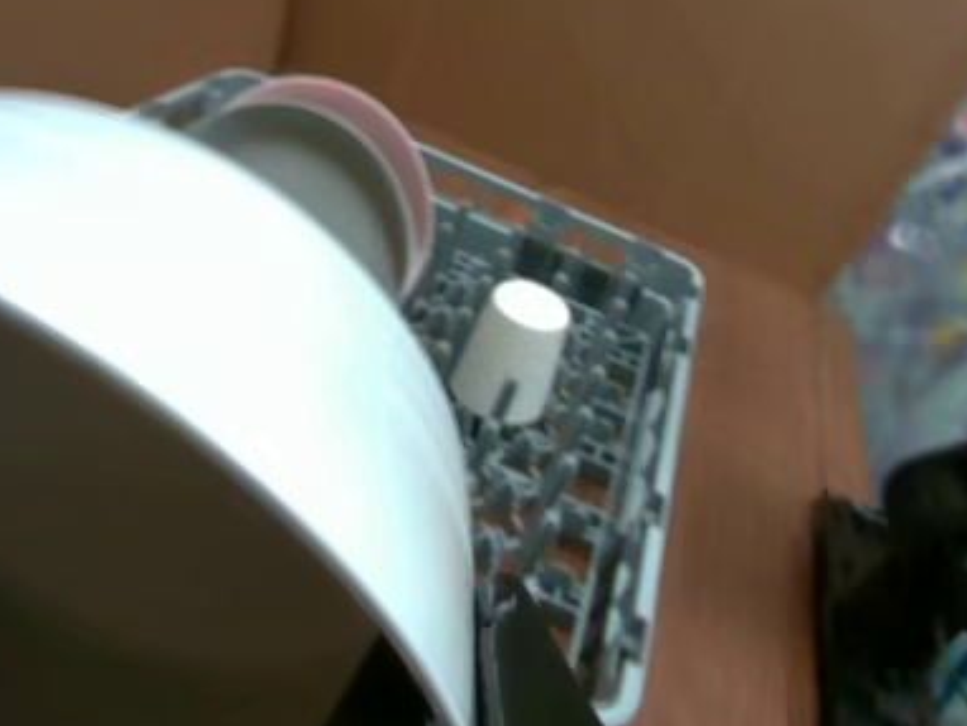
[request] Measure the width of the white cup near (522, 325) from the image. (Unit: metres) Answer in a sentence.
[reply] In reality, the white cup near (522, 325) is 0.064 m wide.
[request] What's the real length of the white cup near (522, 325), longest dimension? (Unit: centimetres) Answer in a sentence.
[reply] In real life, the white cup near (522, 325) is about 10.2 cm long.
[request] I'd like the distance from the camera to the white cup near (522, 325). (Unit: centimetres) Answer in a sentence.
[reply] The white cup near (522, 325) lies at roughly 56.3 cm from the camera.
